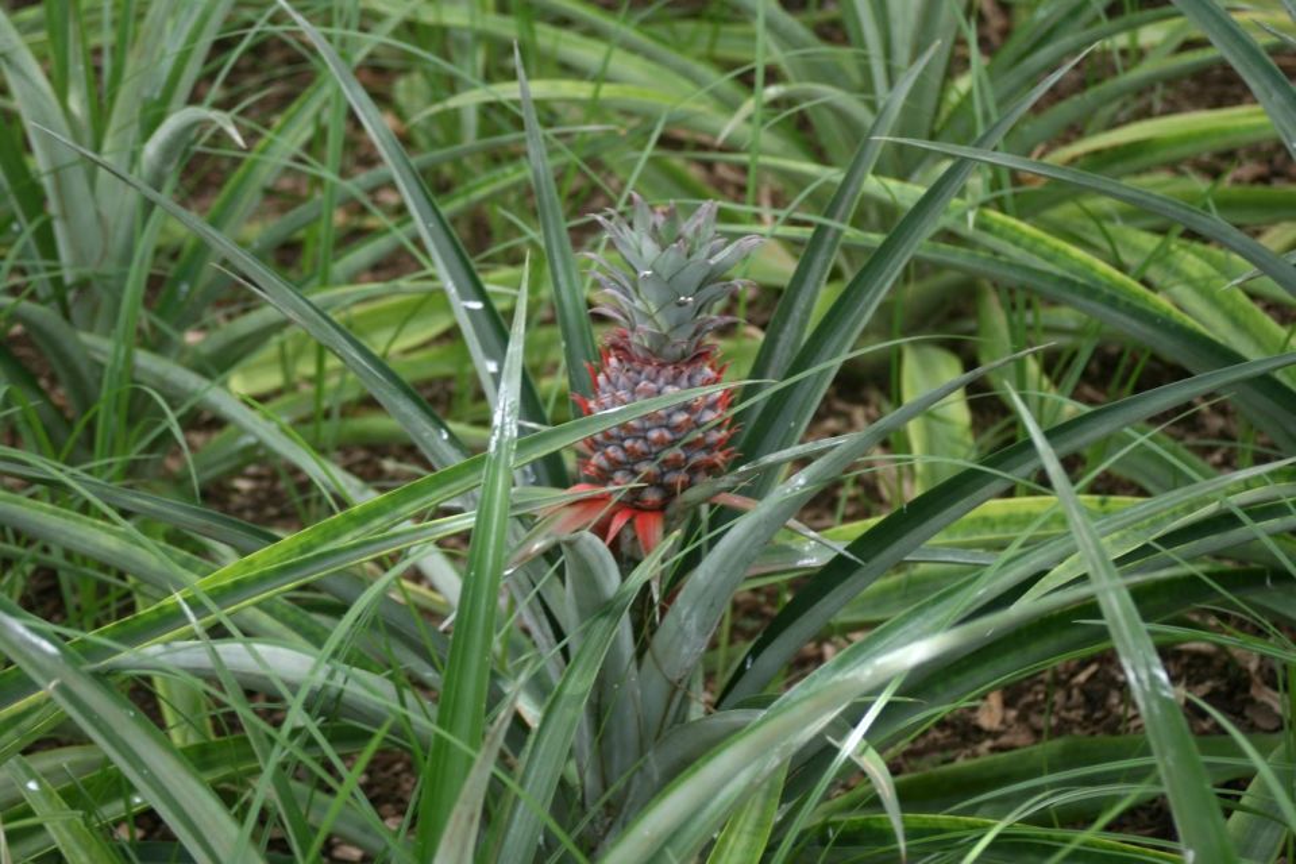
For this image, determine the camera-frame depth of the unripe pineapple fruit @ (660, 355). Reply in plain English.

The unripe pineapple fruit @ (660, 355) has a depth from the camera of 1236 millimeters.

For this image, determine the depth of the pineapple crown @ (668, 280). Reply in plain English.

The pineapple crown @ (668, 280) has a depth from the camera of 1213 millimeters.

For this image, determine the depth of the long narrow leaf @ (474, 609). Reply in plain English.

The long narrow leaf @ (474, 609) has a depth from the camera of 1085 millimeters.

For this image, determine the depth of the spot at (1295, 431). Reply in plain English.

The spot at (1295, 431) has a depth from the camera of 1356 millimeters.

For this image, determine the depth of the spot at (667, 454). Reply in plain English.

The spot at (667, 454) has a depth from the camera of 1217 millimeters.

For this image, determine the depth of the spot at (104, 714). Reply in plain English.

The spot at (104, 714) has a depth from the camera of 1051 millimeters.

